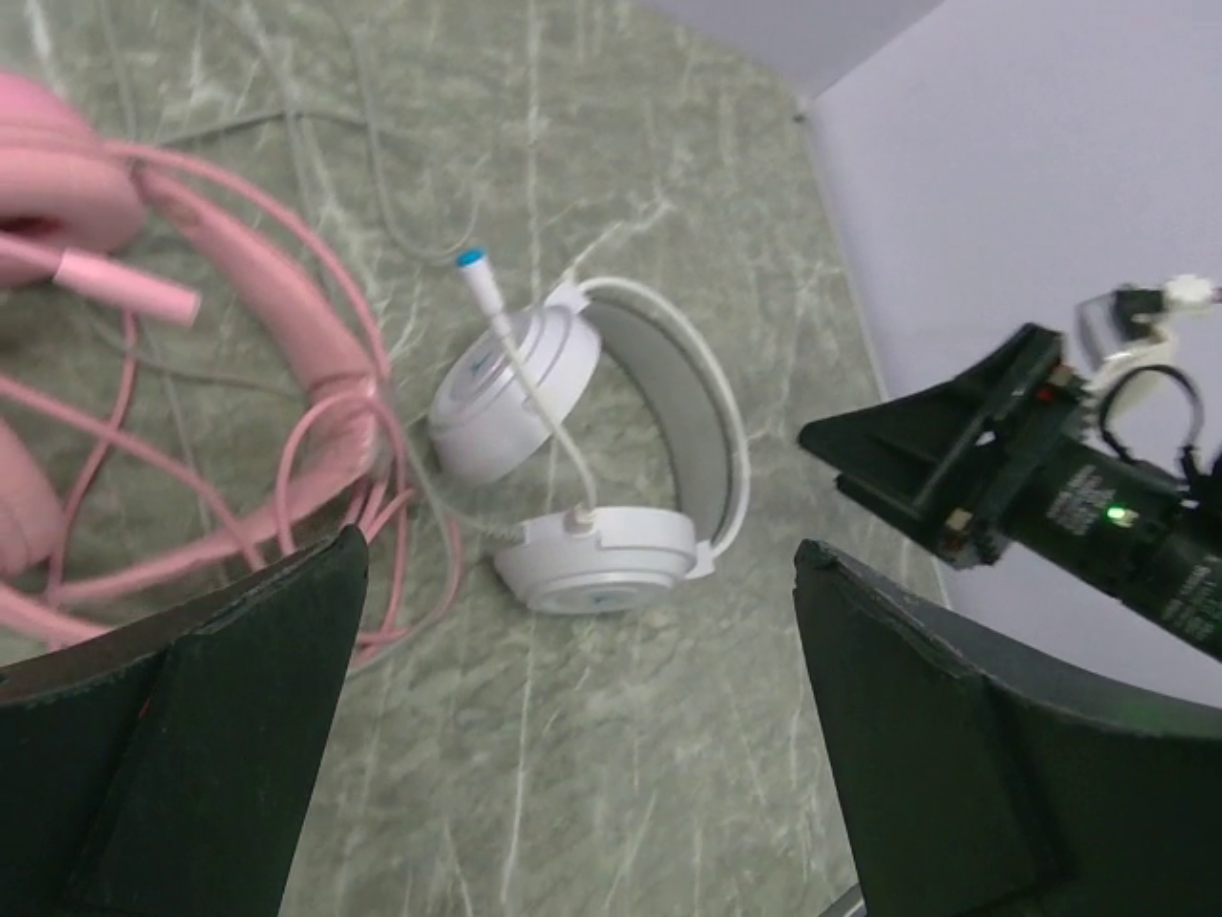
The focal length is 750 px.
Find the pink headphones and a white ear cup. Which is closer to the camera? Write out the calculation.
Pink headphones: at (79, 190), depth ≈ 22.9 cm
White ear cup: at (617, 564), depth ≈ 32.8 cm
Depths: 22.9 < 32.8
Answer: pink headphones
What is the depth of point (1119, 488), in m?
0.32
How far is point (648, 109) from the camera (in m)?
0.60
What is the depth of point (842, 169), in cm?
81.3
